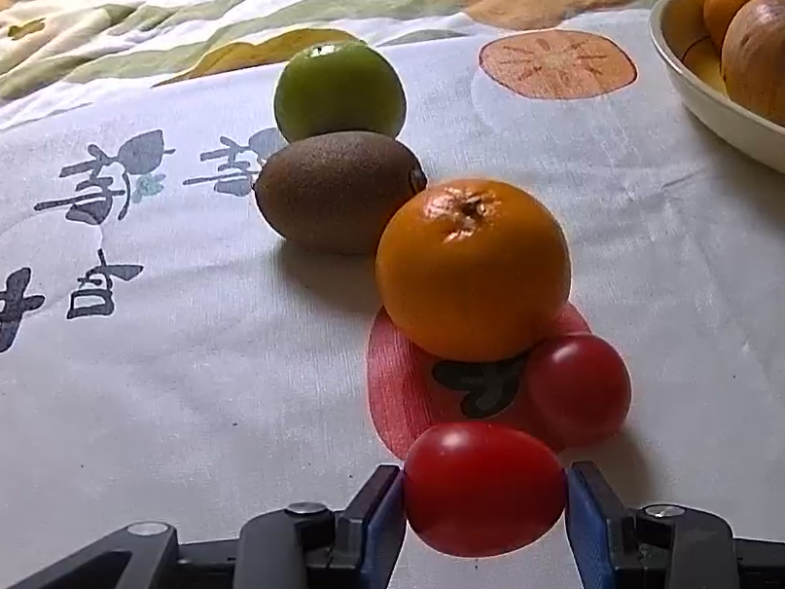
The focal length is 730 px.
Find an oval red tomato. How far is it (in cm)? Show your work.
Location: (481, 488)
Opposite edges: (484, 423), (484, 556)
Size in pixels = 556 - 423 = 133 px
Real size: about 2.7 cm
Distance = focal length * real size / size in pixels = 730 * 2.7 / 133 = 14.8 cm
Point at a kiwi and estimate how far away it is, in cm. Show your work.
Location: (330, 194)
Opposite edges: (292, 241), (376, 133)
Size in pixels = sqrt((376 - 292)^2 + (241 - 133)^2) = 137 px
Real size: about 5.1 cm
Distance = focal length * real size / size in pixels = 730 * 5.1 / 137 = 27.2 cm
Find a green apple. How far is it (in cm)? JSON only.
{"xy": [330, 89], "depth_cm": 28.0}
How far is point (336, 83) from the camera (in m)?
0.281
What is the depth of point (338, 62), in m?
0.283
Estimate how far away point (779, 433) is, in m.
0.218
